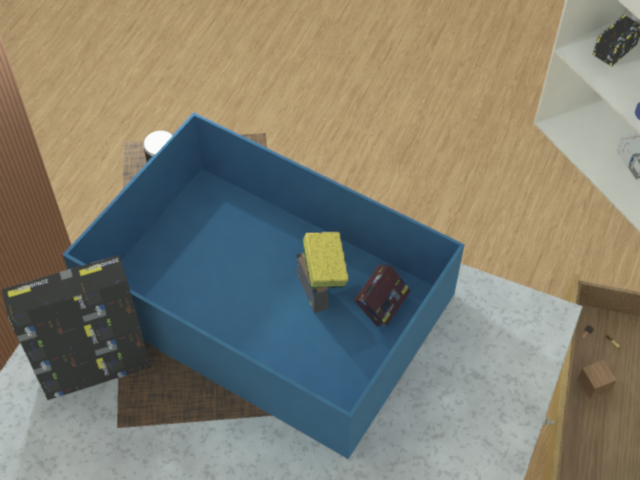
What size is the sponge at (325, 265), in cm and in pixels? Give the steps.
Real size ≈ 10.7 cm
Endpoints: (320, 233), (329, 287)
Size in pixels = sqrt((329 - 320)^2 + (287 - 233)^2) = 55 px
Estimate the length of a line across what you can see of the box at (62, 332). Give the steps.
Real size ≈ 19.3 cm
Endpoints: (21, 345), (135, 311)
Size in pixels = sqrt((135 - 21)^2 + (345 - 311)^2) = 119 px
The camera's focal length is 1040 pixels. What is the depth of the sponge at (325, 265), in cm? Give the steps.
Distance = focal length * real size / size in pixels = 1040 * 10.7 / 55 = 202.3 cm
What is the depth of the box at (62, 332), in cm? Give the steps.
Distance = focal length * real size / size in pixels = 1040 * 19.3 / 119 = 168.7 cm
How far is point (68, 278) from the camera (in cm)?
168.4
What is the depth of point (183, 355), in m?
1.896
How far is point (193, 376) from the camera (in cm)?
191.5
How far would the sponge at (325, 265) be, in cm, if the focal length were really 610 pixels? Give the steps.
Distance = focal length * real size / size in pixels = 610 * 10.7 / 55 = 118.7 cm
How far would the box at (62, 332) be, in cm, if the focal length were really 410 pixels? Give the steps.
Distance = focal length * real size / size in pixels = 410 * 19.3 / 119 = 66.5 cm
